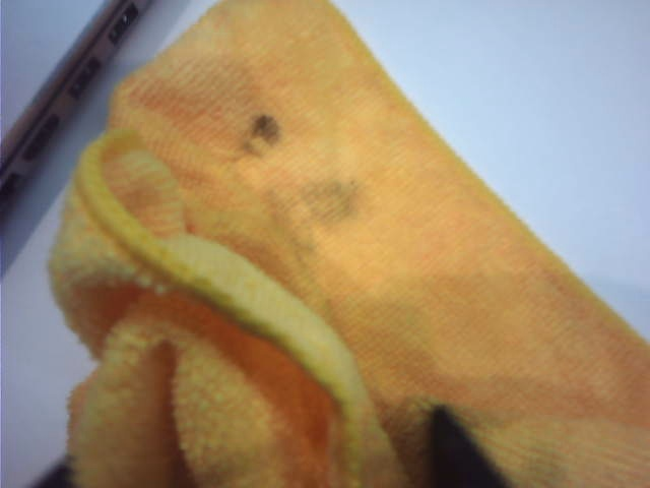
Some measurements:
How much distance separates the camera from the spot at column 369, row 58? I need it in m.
0.154 m

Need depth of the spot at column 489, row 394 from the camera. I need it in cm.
12.8 cm

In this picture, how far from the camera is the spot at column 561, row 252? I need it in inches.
5.7 in

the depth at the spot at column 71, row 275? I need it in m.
0.086 m

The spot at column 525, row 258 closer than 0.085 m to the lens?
no

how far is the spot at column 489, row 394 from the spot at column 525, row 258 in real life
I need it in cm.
4.3 cm

